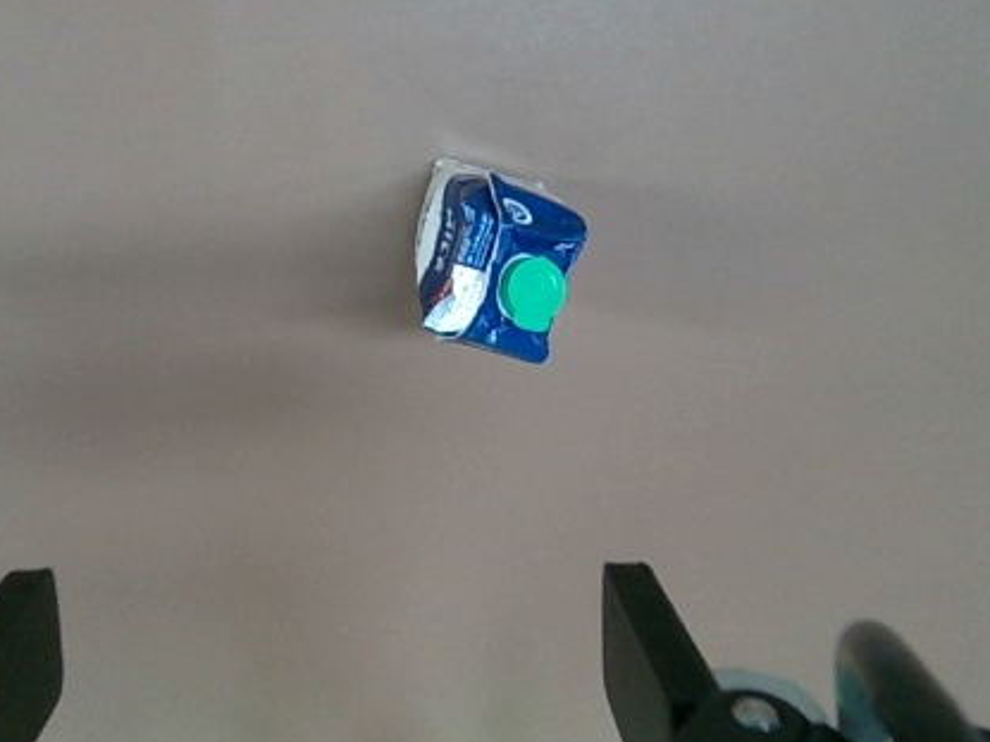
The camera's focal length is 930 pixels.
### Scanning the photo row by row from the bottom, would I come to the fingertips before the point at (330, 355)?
yes

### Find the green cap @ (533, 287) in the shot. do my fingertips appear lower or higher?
lower

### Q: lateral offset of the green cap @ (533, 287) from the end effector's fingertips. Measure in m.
0.080 metres to the right

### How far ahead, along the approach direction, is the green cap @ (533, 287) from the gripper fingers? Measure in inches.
10.9 inches

